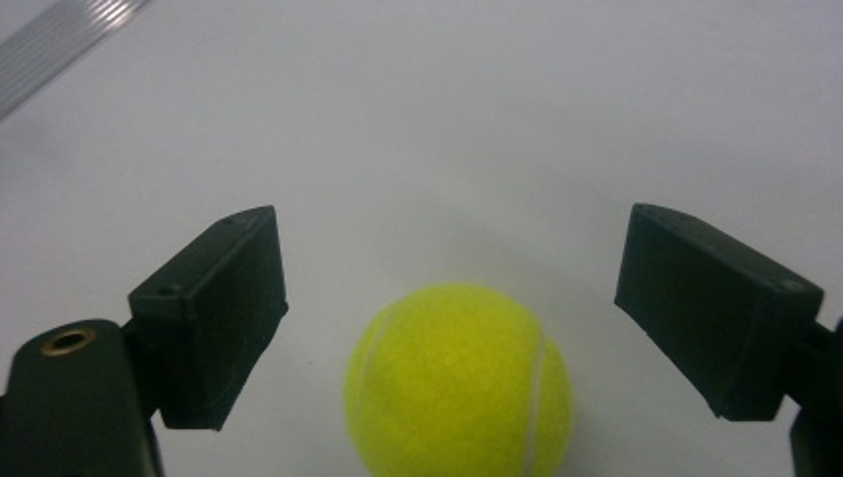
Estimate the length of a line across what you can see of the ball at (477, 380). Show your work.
True size ≈ 6.4 cm
Opposite edges: (346, 380), (569, 380)
Apparent size = 569 - 346 = 223 px
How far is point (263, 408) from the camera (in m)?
0.174
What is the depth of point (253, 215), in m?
0.091
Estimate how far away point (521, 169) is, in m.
0.201
